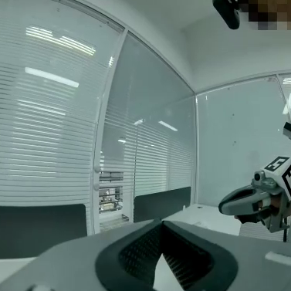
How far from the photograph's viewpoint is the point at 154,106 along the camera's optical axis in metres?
1.010

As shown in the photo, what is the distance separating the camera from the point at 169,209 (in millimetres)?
916

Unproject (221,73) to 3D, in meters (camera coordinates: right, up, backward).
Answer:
(1.062, 1.105, -1.406)

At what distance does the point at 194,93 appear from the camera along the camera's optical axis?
1666 mm

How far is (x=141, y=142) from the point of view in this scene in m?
0.868

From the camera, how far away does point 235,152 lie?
44.18 inches

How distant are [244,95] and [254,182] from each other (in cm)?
156.5

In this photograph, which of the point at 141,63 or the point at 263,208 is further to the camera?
the point at 141,63

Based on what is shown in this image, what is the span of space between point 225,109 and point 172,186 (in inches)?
47.66

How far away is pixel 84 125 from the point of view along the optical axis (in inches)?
23.36

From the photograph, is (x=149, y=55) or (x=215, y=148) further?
(x=215, y=148)

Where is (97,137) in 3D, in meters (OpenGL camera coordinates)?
(-0.257, 0.045, -0.623)

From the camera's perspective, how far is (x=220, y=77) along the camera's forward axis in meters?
1.409

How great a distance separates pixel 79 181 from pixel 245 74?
2104 mm

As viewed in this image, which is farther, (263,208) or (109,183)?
(109,183)

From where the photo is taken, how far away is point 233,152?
1.144 m

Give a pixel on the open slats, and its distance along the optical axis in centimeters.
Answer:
[110,195], 63.5 centimeters

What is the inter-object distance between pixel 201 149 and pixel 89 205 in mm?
1413
